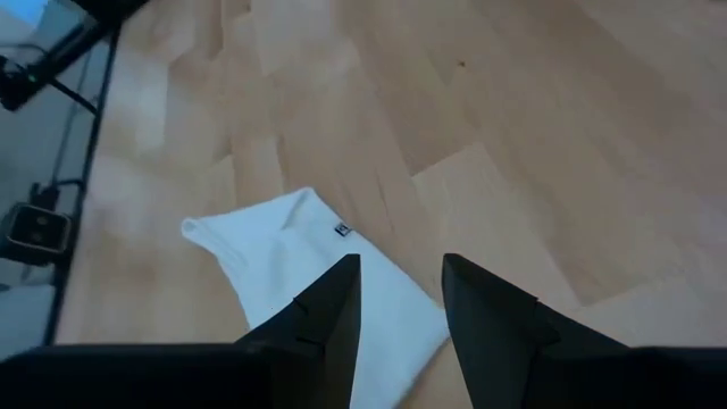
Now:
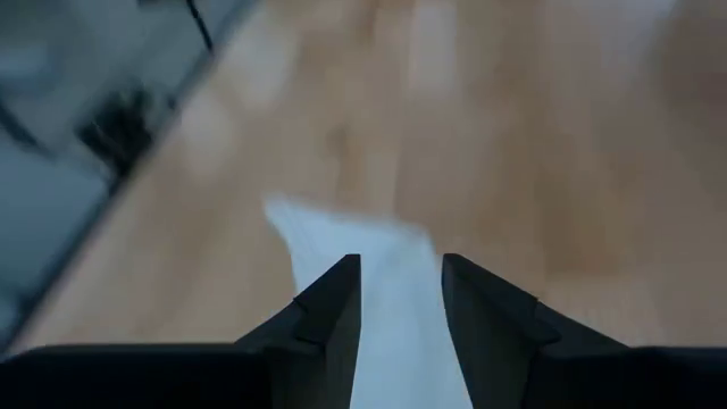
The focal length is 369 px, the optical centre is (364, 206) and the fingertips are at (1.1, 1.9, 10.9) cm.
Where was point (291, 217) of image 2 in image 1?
[205, 229]
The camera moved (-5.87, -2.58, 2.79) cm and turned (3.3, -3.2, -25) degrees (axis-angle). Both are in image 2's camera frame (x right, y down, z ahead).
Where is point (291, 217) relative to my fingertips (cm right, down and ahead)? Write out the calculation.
In image 1: (205, 229)
Lens distortion: small
Corrected for the turn = (205, 229) rotated by (-3.3, 3.2, 25) degrees = (229, 185)
Disparity in x = 229 - 291 = -62 px
Pixels from centre = 229 - 364 = -135 px
Depth = (focal length * move right - pixels from centre * move ahead) / disparity = (369 * (-5.87) - (-135) * 2.79) / (-62) = (-2166.03 - (-376.65)) / (-62) = -1789.38 / (-62) = 28.9 cm
Right of the camera = (x - centre x) * depth / focal length = (291 - 364) * 28.9 / 369 = -5.7 cm
Down from the camera = (y - centre y) * depth / focal length = (217 - 206) * 28.9 / 369 = 0.9 cm
From the fingertips = (right, down, depth) - fingertips = (-5.7, 0.9, 28.9) - (1.1, 1.9, 10.9) = (-6.8, -1.0, 18.0) cm
Is that point where the fingertips would close? no
